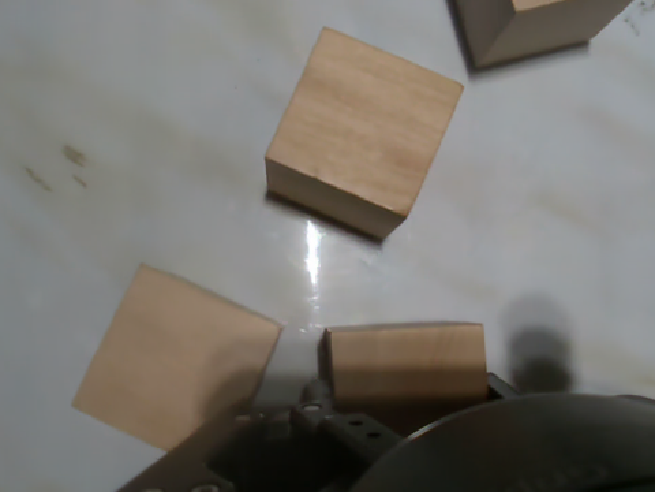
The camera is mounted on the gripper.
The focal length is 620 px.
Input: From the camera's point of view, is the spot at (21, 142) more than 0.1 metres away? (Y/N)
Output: Y
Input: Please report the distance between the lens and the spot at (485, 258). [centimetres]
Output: 24.7 centimetres
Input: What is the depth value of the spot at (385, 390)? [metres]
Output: 0.184 metres
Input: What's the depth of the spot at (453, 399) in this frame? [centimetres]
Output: 18.2 centimetres
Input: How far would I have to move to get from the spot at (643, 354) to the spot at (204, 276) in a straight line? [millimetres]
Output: 173 millimetres
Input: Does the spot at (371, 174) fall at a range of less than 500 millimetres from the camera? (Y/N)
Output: Y
